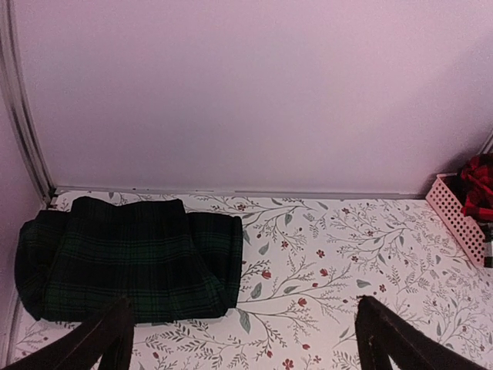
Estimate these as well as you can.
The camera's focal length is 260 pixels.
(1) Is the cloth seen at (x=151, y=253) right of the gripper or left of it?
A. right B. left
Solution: B.
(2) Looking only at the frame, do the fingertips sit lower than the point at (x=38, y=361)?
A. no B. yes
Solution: A.
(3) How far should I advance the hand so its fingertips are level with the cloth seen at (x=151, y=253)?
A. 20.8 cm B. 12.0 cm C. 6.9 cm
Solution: A.
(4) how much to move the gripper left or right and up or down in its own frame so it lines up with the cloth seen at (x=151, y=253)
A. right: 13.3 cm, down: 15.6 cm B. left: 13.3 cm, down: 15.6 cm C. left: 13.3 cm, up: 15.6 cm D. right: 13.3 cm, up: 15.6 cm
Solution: B.
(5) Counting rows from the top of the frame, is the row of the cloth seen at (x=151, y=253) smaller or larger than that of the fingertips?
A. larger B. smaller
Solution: B.
